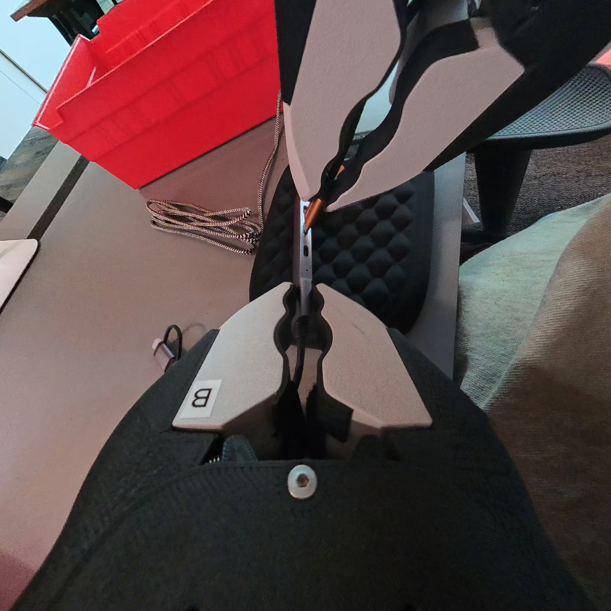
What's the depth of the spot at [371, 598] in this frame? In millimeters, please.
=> Its depth is about 37 millimeters.
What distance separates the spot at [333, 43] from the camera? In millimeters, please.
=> It's about 76 millimeters away.
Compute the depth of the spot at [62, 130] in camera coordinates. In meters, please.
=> 0.263 meters or so.
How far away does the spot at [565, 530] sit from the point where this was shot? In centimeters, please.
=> About 9.6 centimeters from the camera.
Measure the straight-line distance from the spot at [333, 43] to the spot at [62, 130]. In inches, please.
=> About 13.1 inches apart.
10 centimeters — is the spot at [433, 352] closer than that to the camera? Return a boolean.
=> false
